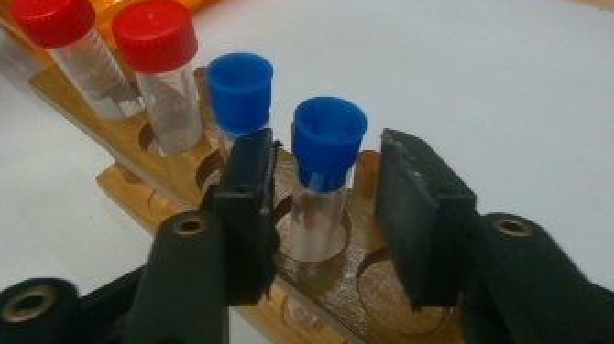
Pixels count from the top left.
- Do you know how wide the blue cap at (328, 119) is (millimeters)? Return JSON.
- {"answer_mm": 13}
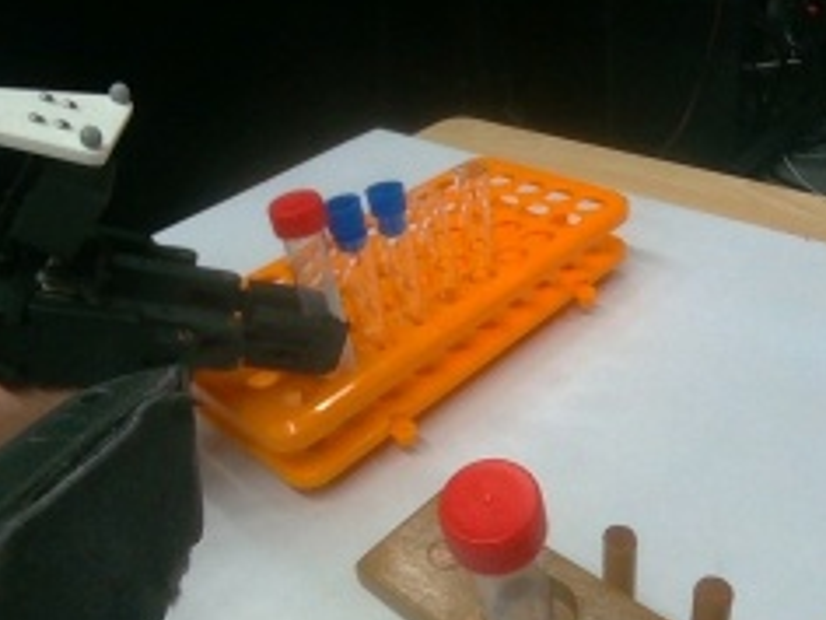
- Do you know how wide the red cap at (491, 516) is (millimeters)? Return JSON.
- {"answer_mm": 20}
